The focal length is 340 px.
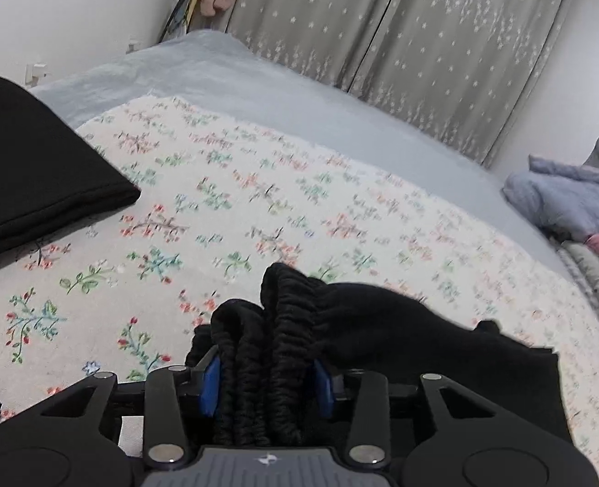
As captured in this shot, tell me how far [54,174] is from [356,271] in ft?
0.950

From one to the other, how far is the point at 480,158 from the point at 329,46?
132.4 centimetres

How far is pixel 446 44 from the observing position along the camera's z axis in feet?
5.894

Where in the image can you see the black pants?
(392, 329)

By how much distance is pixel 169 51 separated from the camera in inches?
30.87

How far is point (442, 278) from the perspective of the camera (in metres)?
0.396

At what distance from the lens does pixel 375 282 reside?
0.333 meters

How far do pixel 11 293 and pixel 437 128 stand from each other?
8.018 feet

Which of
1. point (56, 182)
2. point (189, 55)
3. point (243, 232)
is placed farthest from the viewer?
point (189, 55)

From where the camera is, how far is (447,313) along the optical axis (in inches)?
13.59

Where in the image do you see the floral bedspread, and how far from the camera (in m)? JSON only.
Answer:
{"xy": [279, 192], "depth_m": 0.384}

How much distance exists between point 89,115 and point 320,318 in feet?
1.292

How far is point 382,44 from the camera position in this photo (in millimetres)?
1843

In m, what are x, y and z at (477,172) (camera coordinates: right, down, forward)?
(0.700, -0.290, 1.201)

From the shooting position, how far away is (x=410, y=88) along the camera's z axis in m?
2.003

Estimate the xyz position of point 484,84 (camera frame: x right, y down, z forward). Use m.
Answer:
(1.283, -1.107, 1.917)

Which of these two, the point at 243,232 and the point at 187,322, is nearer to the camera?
the point at 187,322

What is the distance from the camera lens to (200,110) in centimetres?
51.1

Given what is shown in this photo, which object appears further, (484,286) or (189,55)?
(189,55)
